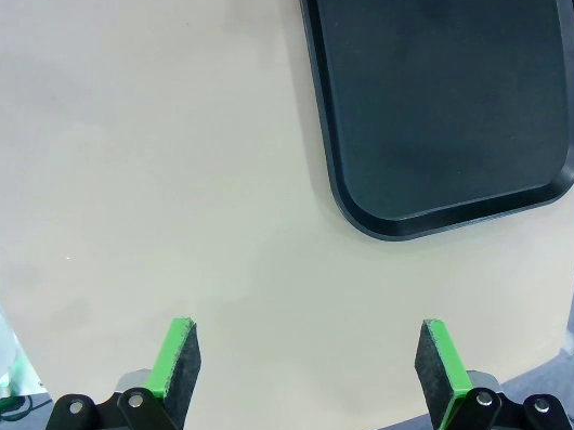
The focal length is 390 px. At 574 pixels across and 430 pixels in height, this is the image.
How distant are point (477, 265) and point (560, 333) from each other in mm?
200

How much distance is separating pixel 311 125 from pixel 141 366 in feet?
0.85

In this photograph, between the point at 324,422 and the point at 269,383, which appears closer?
the point at 269,383

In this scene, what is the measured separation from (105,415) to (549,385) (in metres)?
2.27

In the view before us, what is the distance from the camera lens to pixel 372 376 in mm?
361

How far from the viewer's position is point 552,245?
13.66 inches

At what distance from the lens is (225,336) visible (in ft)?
1.07

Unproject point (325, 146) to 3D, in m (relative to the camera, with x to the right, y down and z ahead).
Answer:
(0.028, -0.050, 0.280)

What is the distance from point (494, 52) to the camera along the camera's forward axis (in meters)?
0.28

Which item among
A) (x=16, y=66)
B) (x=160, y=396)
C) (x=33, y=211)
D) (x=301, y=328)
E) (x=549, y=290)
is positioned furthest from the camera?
(x=549, y=290)

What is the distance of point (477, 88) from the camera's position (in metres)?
0.29

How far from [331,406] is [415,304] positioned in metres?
0.14

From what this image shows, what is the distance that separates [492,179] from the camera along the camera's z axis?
31.2cm

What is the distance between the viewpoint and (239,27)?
10.13 inches

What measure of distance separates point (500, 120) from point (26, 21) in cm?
40.1

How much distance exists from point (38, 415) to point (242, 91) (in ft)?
5.91

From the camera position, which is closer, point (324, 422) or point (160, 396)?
point (160, 396)

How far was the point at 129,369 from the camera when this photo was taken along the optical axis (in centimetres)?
32.6

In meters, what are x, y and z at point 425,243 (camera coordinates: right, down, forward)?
(0.120, 0.024, 0.325)

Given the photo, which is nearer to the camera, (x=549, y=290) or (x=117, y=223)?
(x=117, y=223)

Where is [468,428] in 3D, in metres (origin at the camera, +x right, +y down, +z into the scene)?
(0.041, 0.048, 0.072)

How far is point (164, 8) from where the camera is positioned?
24.6 centimetres

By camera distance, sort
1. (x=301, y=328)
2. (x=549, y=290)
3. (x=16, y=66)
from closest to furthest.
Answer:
(x=16, y=66) → (x=301, y=328) → (x=549, y=290)
